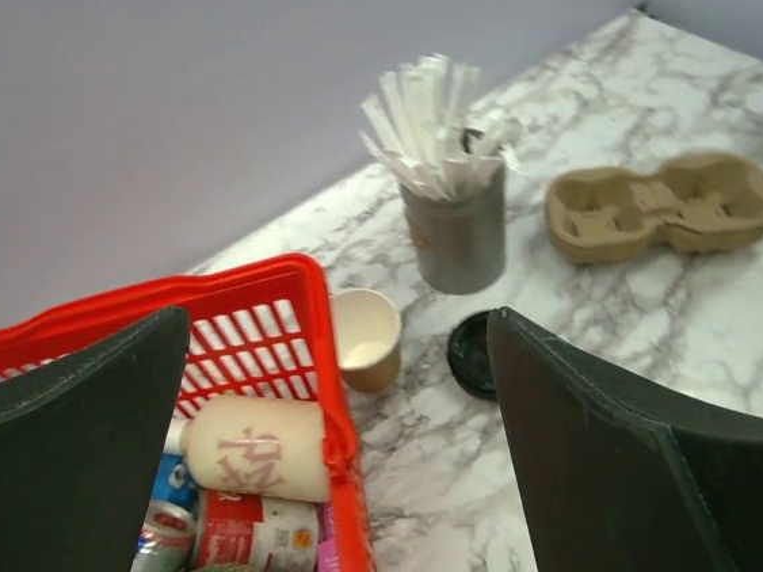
- Project the fingertip-to-tan paper cup at 369,327 vector onto the approach axis: how long is it?
- Around 22.1 cm forward.
- Tell me whether the tan paper cup at 369,327 sits left of the fingers.
- no
